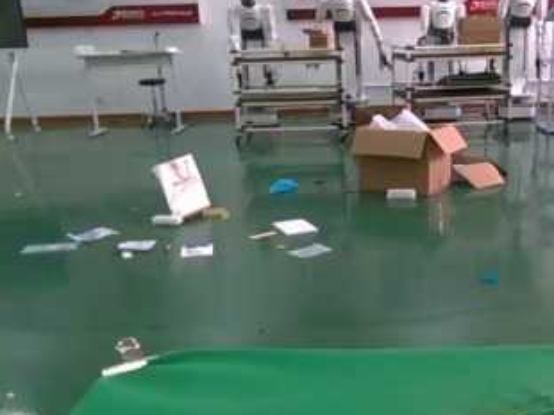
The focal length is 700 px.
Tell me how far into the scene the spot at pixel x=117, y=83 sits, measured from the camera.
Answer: Roughly 6.39 meters.
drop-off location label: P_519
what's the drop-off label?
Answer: The drop-off label is P_519.
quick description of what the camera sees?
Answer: A shiny green floor strewn with litter and packets, an open cardboard box, and white humanoid robots behind metal racks along the back wall.
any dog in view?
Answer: No, no dog
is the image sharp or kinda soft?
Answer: Soft and low-res
